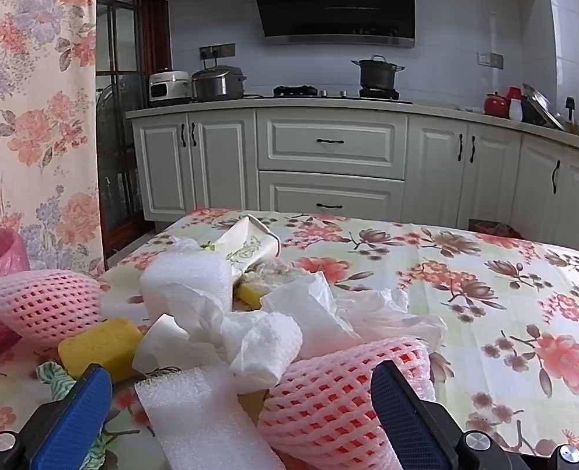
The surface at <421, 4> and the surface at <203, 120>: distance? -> Best guess: 150.9 centimetres.
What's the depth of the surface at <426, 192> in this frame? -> Estimated at 165.7 centimetres.
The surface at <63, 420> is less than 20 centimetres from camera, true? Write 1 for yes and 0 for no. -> 1
